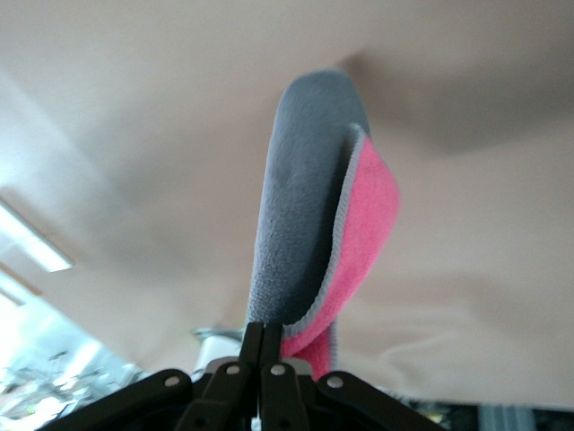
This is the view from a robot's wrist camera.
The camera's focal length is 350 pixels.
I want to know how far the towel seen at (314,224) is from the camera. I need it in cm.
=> I'd say 16.5 cm.
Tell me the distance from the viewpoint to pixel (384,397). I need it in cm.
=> The camera is 10.2 cm from pixel (384,397).
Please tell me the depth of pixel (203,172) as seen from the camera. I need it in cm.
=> 51.7 cm, roughly.
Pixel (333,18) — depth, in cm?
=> That's 32.6 cm.
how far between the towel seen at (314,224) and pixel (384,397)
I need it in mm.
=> About 82 mm apart.
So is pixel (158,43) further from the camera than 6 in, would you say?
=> Yep
